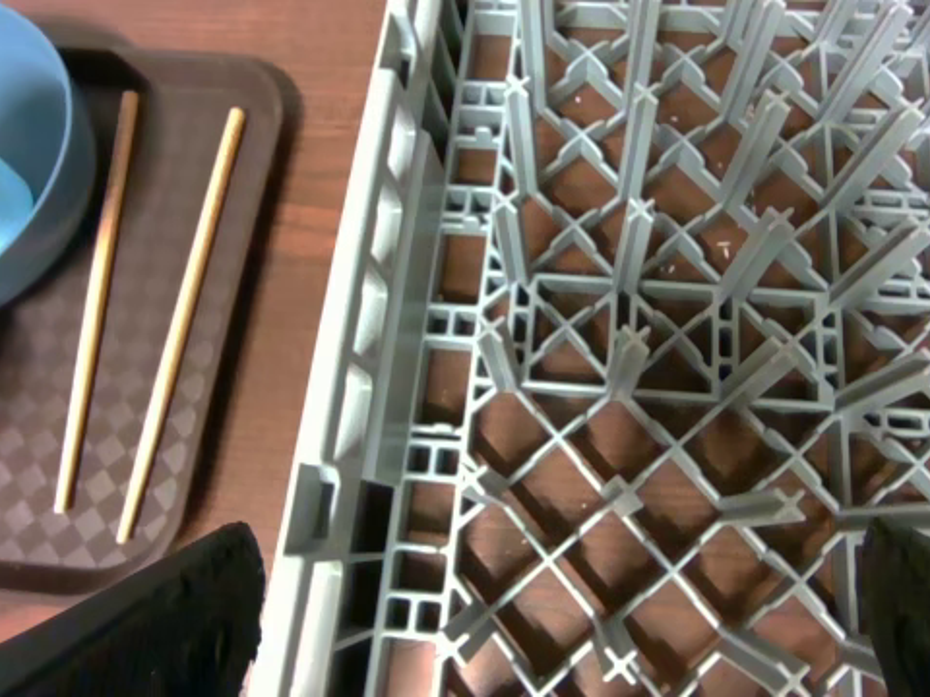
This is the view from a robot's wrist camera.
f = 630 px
Moving straight along its axis, the tool tip reaches the level of the small light blue bowl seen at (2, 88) after 12.2 inches.
Pointing the fingers straight at the small light blue bowl calls for a shift of 12.3 inches left and 2.3 inches up.
